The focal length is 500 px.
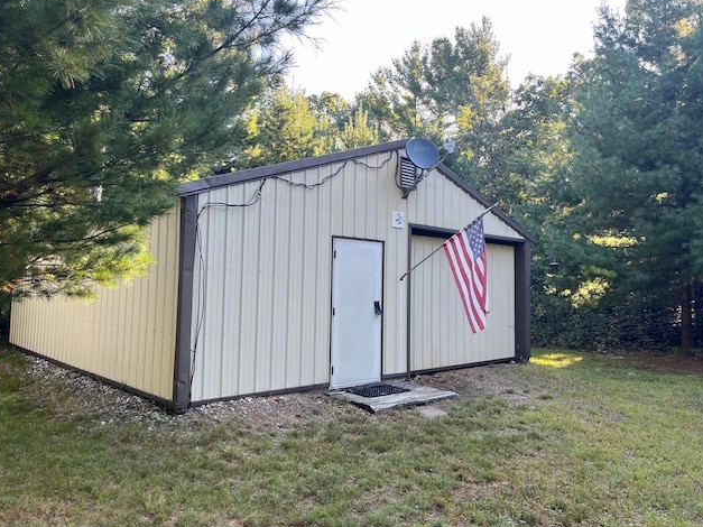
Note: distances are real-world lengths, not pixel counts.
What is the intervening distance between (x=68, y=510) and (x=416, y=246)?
5.17 m

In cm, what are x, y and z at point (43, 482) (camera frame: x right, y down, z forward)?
(-202, 144, 328)

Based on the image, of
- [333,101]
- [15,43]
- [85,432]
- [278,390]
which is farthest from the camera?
[333,101]

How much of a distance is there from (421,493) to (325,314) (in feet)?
9.16

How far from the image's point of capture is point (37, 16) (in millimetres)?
2615

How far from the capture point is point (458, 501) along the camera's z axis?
3137 mm

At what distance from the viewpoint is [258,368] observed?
518 cm

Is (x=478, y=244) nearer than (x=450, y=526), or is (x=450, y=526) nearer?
(x=450, y=526)

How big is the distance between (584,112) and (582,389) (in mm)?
6270

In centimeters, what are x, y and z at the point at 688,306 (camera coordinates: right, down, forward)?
(666, 85, 987)

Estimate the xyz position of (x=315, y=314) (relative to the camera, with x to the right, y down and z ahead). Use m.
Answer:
(-0.41, 0.58, 5.67)

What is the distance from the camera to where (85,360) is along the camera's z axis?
256 inches

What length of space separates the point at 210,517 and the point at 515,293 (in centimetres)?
680

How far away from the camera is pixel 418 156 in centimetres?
663

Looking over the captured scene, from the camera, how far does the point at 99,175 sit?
3.37m

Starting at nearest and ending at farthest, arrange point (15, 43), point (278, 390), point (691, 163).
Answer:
point (15, 43) → point (278, 390) → point (691, 163)

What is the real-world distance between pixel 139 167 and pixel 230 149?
1.34 m

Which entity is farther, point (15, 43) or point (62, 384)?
point (62, 384)

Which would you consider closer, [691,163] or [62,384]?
[62,384]

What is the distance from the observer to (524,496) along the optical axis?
3215mm

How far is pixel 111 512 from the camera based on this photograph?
2.89 meters

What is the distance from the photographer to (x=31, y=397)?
222 inches

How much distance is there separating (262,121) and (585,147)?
27.2 feet
